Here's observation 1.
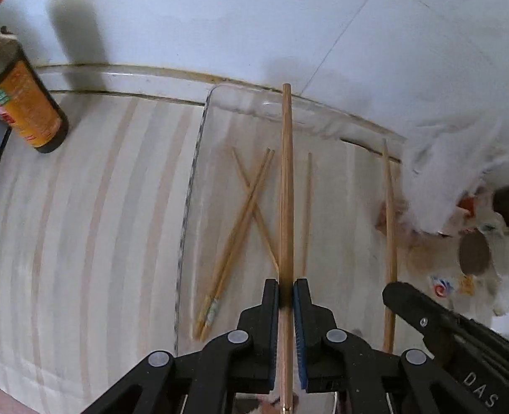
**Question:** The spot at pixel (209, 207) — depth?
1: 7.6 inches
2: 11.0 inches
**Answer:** 2

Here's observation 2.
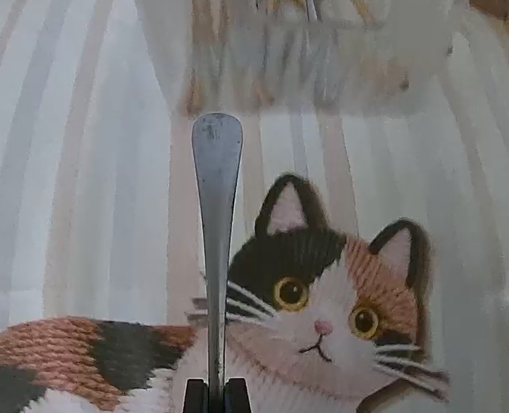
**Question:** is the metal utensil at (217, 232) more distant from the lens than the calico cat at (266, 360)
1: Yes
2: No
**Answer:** 2

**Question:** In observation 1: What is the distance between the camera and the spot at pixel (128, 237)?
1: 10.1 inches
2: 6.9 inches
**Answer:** 1

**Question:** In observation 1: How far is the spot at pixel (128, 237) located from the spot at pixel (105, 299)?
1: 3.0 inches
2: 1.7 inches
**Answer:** 1

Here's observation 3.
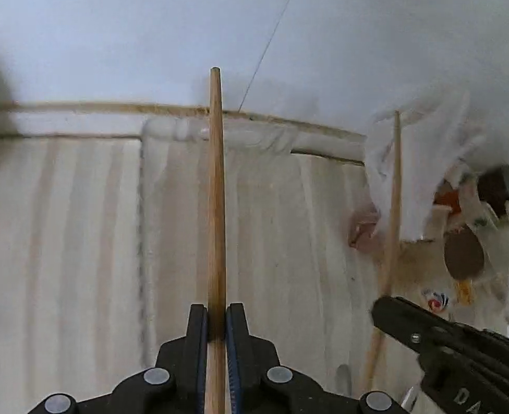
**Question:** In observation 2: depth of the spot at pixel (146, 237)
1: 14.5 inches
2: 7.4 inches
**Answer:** 2

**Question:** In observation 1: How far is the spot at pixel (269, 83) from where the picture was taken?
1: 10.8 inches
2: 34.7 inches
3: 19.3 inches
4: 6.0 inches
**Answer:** 1

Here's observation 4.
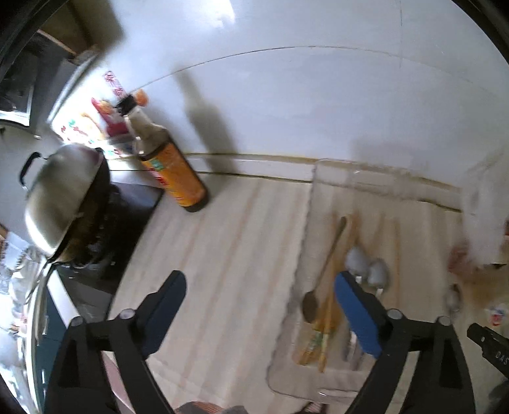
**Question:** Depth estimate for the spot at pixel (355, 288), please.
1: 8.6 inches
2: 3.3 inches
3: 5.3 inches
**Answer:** 2

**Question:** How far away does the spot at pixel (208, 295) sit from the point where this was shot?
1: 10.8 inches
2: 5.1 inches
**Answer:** 1

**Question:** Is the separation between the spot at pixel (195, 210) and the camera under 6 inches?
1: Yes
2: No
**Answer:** 2

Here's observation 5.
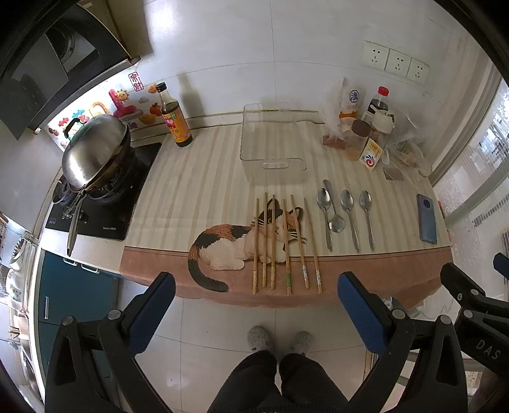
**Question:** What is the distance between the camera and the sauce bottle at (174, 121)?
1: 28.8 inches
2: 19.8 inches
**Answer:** 2

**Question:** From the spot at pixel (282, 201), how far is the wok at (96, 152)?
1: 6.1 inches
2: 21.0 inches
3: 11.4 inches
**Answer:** 2

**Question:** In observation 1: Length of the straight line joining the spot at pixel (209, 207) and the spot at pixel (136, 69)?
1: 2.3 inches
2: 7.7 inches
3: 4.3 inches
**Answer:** 2

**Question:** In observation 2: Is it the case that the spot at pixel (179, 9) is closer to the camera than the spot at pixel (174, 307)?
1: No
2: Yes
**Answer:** 2

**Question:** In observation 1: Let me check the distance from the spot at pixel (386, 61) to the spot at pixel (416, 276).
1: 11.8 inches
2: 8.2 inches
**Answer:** 1

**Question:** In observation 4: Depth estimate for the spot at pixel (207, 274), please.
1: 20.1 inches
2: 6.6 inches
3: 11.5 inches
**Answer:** 3

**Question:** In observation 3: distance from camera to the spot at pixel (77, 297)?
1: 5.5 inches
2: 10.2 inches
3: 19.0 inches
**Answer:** 2

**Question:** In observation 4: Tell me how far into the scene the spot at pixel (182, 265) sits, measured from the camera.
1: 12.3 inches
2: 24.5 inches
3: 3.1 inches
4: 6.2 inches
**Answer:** 1

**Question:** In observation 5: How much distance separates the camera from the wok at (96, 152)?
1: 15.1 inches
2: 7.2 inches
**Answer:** 1

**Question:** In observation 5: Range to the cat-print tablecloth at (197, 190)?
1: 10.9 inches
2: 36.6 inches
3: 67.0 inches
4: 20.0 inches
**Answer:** 4

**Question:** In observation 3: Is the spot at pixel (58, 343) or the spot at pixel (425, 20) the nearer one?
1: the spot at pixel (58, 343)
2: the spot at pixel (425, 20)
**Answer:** 2

